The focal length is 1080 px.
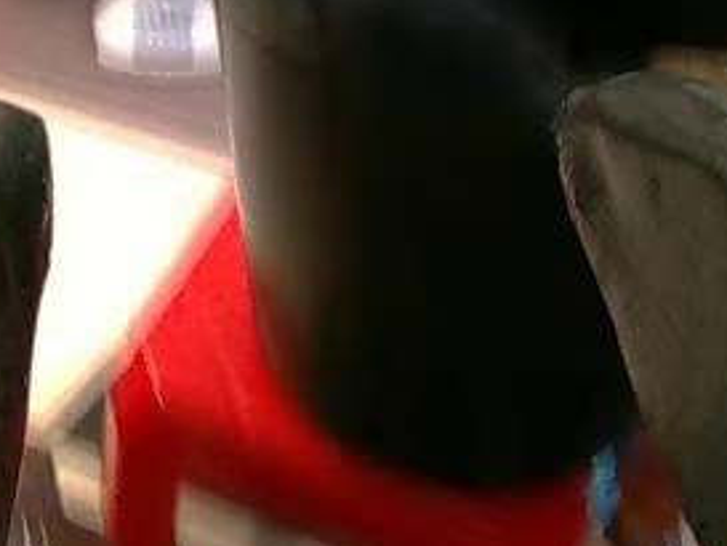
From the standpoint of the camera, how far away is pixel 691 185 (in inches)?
3.16

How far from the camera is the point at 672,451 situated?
0.289 ft

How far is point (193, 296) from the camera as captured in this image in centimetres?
56.5

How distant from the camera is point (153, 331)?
0.55 m

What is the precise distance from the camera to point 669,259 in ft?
0.28

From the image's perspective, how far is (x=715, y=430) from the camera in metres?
0.08

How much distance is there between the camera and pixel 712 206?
0.08m
